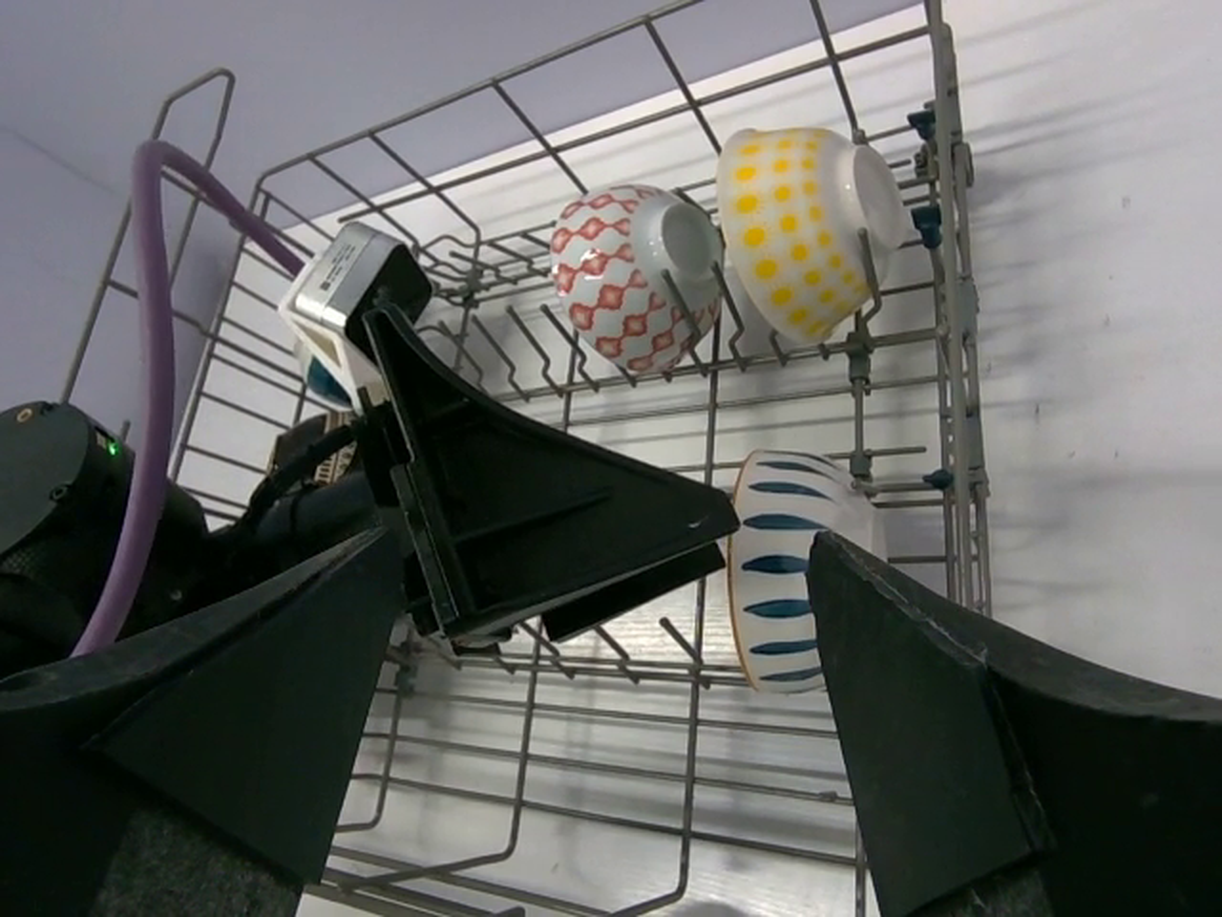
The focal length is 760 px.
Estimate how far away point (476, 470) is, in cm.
22.5
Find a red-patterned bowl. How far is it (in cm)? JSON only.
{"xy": [621, 255], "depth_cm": 42.5}
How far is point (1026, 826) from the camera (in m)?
0.067
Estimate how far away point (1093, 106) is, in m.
0.451
